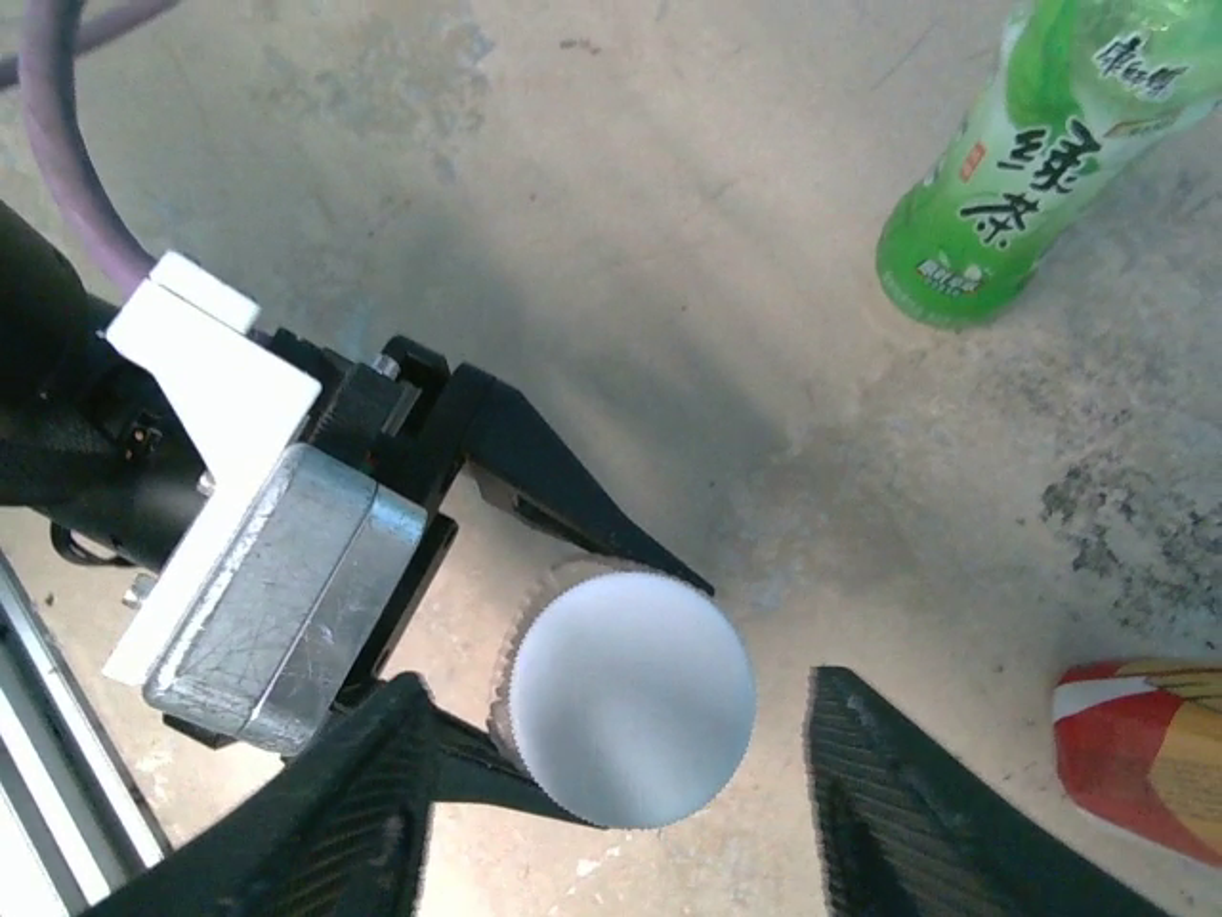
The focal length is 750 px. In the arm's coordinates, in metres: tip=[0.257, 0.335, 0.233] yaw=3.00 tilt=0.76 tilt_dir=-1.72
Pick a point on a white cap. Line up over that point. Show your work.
White cap: pixel (631, 677)
Going straight down, the gripper lands at: (622, 703)
Error right in the picture ~ 0.002 m
Error up in the picture ~ 0.003 m
Picture right, in the arm's axes = (cos(yaw), sin(yaw)) = (cos(3.00), sin(3.00)) = (-0.990, 0.141)
Picture up, in the arm's axes = (-sin(yaw), cos(yaw)) = (-0.141, -0.990)
Move = error right * picture right + error up * picture up = 0.002 * (-0.990, 0.141) + 0.003 * (-0.141, -0.990) = (-0.002, -0.003) m
Goal = tip + move = (0.257, 0.335) + (-0.002, -0.003) = (0.255, 0.332) m
Distance to move = sqrt((-0.002)**2 + (-0.003)**2) = 0.004 m
Lined up before moving (within 0.02 m)? 0.004 < 0.02, so yes
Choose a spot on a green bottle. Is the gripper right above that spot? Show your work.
Green bottle: pixel (1100, 77)
Going straight down, the gripper lands at: (622, 703)
Error right in the picture ~ 0.134 m
Error up in the picture ~ 0.160 m
Picture right, in the arm's axes = (cos(yaw), sin(yaw)) = (cos(3.00), sin(3.00)) = (-0.990, 0.141)
Picture up, in the arm's axes = (-sin(yaw), cos(yaw)) = (-0.141, -0.990)
Move = error right * picture right + error up * picture up = 0.134 * (-0.990, 0.141) + 0.160 * (-0.141, -0.990) = (-0.155, -0.140) m
Goal = tip + move = (0.257, 0.335) + (-0.155, -0.140) = (0.102, 0.195) m
Distance to move = sqrt((-0.155)**2 + (-0.140)**2) = 0.209 m
Lined up (within 0.02 m)? 0.209 >= 0.02, so no
